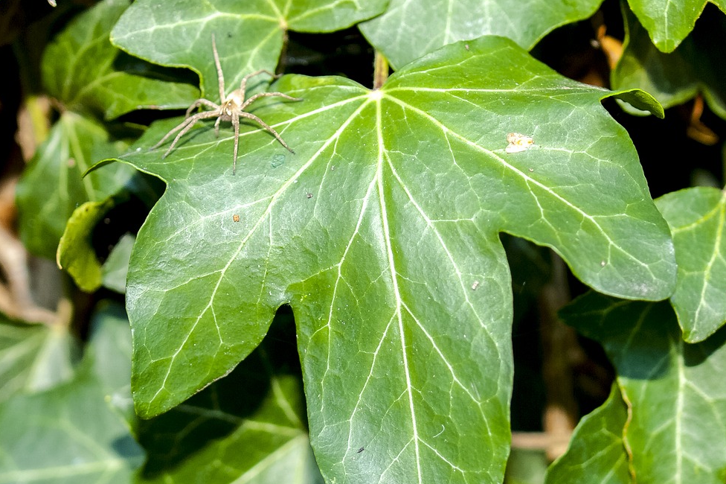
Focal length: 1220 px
the large ivy leaf near (392, 275)–the spider near (225, 111) distance: 3.7 centimetres
sensor-to-spot at pixel (77, 27) distance: 20.4 centimetres
depth at the spider near (225, 111): 18.2 centimetres
the spot at pixel (64, 53) vs the large ivy leaf near (392, 275) closest: the large ivy leaf near (392, 275)
